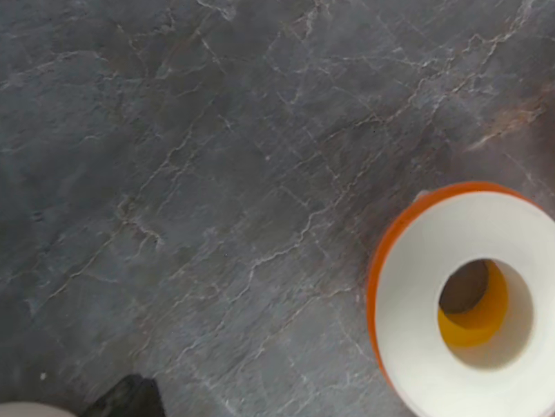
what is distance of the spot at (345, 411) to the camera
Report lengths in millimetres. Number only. 189
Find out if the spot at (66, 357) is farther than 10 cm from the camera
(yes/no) Yes
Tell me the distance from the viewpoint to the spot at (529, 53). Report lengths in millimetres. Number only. 175
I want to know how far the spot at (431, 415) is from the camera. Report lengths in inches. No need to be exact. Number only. 6
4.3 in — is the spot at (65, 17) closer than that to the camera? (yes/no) No
